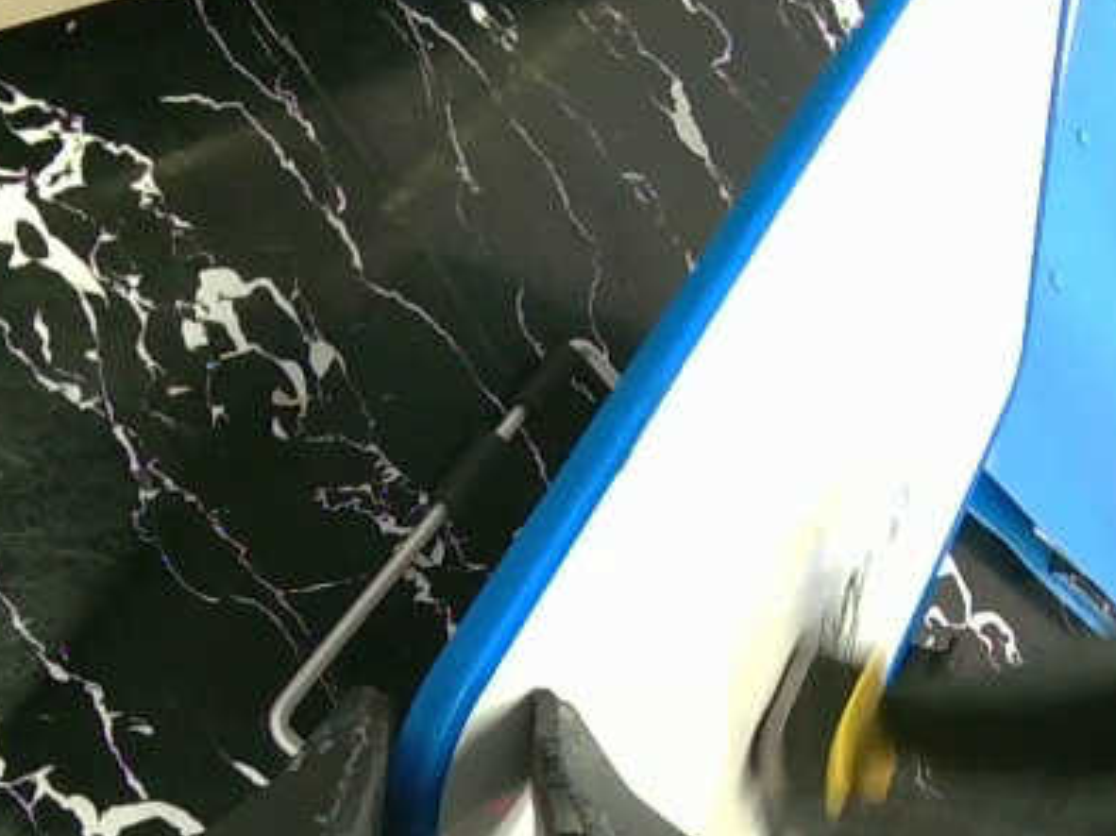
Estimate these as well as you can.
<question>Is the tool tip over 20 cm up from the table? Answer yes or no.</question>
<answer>No.</answer>
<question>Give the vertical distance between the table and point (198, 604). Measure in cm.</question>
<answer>~0.0 cm.</answer>
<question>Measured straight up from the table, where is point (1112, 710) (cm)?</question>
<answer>~13.5 cm.</answer>
